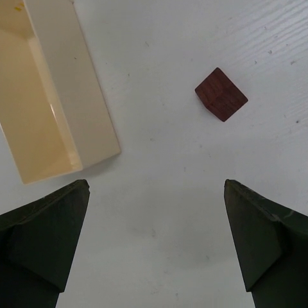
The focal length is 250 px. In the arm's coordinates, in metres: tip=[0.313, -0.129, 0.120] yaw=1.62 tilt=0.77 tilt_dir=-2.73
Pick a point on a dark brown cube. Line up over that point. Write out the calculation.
Dark brown cube: pixel (221, 95)
Where the gripper would land: (193, 155)
Offset right in the image ≈ 0.029 m
Offset up in the image ≈ 0.056 m
Image right, in the arm's axes = (cos(yaw), sin(yaw)) = (cos(1.62), sin(1.62)) = (-0.049, 0.999)
Image up, in the arm's axes = (-sin(yaw), cos(yaw)) = (-0.999, -0.049)
Move = offset right × image right + offset up × image up = 0.029 × (-0.049, 0.999) + 0.056 × (-0.999, -0.049) = (-0.057, 0.026) m
New position = tip + move = (0.313, -0.129) + (-0.057, 0.026) = (0.256, -0.103) m
Length of the move = √((-0.057)² + 0.026²) = 0.063 m
Lined up already (within 0.02 m)? 0.063 ≥ 0.02, so no
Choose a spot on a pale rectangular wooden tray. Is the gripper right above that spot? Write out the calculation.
Pale rectangular wooden tray: pixel (63, 77)
Where the gripper would land: (193, 155)
Offset right in the image ≈ -0.099 m
Offset up in the image ≈ 0.072 m
Image right, in the arm's axes = (cos(yaw), sin(yaw)) = (cos(1.62), sin(1.62)) = (-0.049, 0.999)
Image up, in the arm's axes = (-sin(yaw), cos(yaw)) = (-0.999, -0.049)
Move = offset right × image right + offset up × image up = -0.099 × (-0.049, 0.999) + 0.072 × (-0.999, -0.049) = (-0.067, -0.102) m
New position = tip + move = (0.313, -0.129) + (-0.067, -0.102) = (0.246, -0.231) m
Length of the move = √((-0.067)² + (-0.102)²) = 0.122 m
Lined up (within 0.02 m)? 0.122 ≥ 0.02, so no
